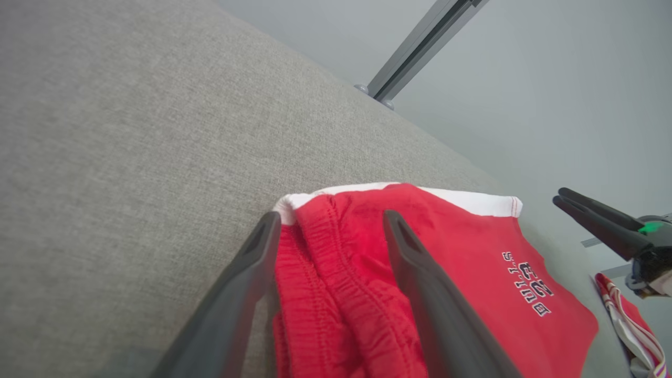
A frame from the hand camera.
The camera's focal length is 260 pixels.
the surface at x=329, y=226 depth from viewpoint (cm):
11.6
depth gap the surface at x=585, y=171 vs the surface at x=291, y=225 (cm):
56.8
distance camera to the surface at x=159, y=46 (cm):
15.4
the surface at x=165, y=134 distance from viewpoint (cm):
12.5
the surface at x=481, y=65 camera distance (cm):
51.0
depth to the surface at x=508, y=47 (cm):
47.6
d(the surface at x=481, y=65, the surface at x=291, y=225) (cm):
57.8
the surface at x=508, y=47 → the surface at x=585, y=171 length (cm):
47.3
